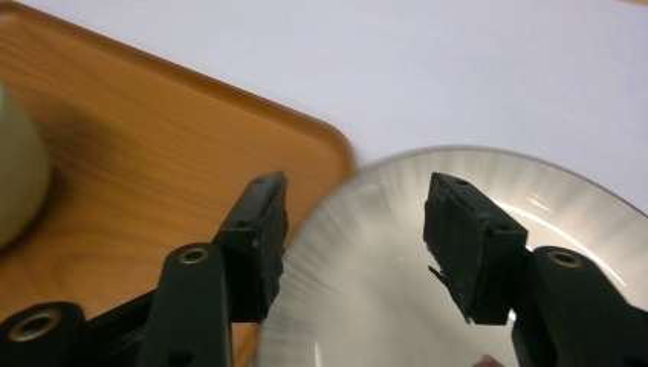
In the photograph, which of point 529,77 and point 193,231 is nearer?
point 193,231

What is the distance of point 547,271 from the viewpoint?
62mm

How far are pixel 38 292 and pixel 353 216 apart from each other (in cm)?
16.9

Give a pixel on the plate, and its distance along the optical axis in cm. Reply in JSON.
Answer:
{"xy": [382, 292], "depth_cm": 15.9}

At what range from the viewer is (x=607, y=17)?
0.256 metres

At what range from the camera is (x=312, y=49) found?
0.842 feet

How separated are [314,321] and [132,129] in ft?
0.583

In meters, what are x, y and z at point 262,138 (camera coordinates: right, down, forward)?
(-0.039, -0.029, 0.214)

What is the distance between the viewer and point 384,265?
0.165 metres

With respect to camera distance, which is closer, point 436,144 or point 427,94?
point 436,144

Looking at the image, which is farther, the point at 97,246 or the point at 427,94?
the point at 427,94

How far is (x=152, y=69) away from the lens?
9.93 inches

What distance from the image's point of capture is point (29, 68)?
265 millimetres

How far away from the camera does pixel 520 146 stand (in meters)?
0.200

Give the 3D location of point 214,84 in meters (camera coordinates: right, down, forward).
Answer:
(-0.076, -0.069, 0.233)

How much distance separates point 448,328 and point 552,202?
7.8 centimetres

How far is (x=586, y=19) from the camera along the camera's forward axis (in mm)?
257

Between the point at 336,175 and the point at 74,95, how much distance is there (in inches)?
8.24
